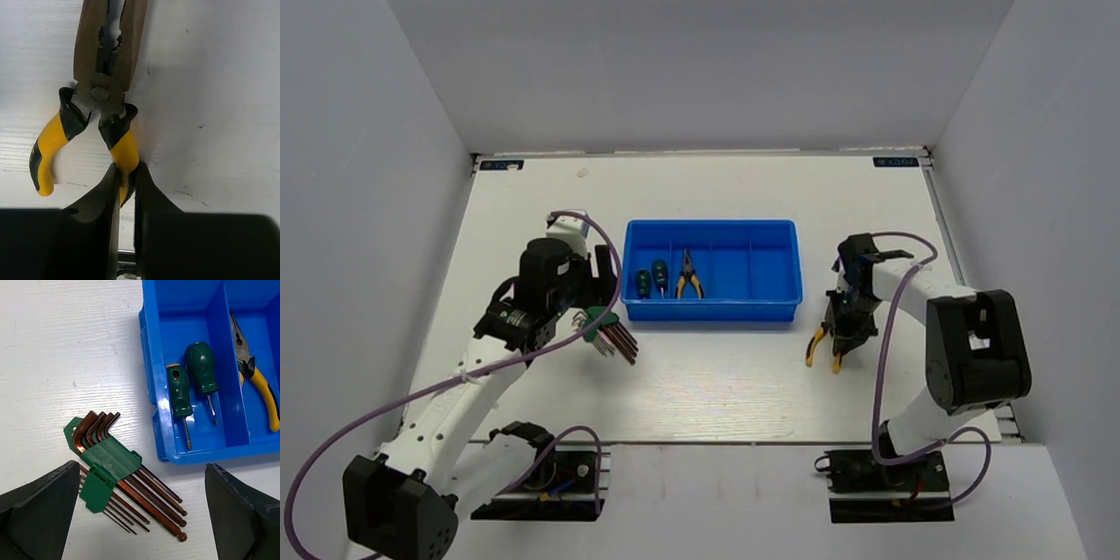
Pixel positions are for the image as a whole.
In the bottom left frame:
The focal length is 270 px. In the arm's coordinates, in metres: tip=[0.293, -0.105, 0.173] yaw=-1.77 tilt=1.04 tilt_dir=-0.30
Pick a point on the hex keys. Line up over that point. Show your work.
Hex keys: pixel (111, 467)
Spot straight below the gripper: (124, 473)
Gap right in the picture ≈ -0.015 m
Gap up in the picture ≈ 0.007 m
Picture right, in the arm's axes = (cos(yaw), sin(yaw)) = (cos(-1.77), sin(-1.77)) = (-0.198, -0.980)
Picture up, in the arm's axes = (-sin(yaw), cos(yaw)) = (0.980, -0.198)
Move = gap right × picture right + gap up × picture up = -0.015 × (-0.198, -0.980) + 0.007 × (0.980, -0.198) = (0.010, 0.013) m
Target = tip + move = (0.293, -0.105) + (0.010, 0.013) = (0.303, -0.092) m
Distance to move = √(0.010² + 0.013²) = 0.016 m
Lined up to begin with (within 0.02 m)? 0.016 < 0.02, so yes
